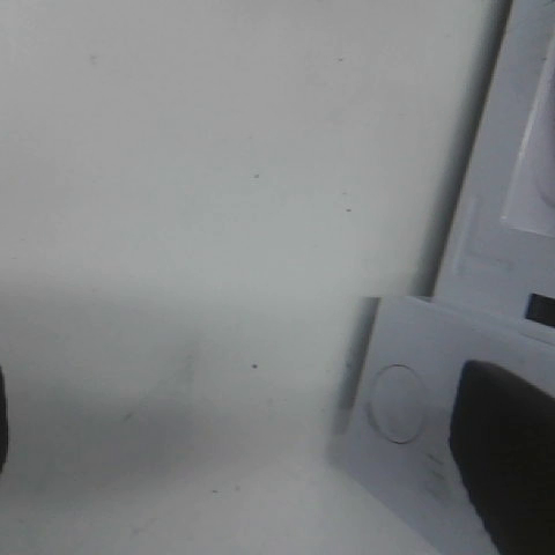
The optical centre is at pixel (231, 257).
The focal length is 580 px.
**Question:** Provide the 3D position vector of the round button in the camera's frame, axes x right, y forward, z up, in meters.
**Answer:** (0.078, 0.275, -0.071)

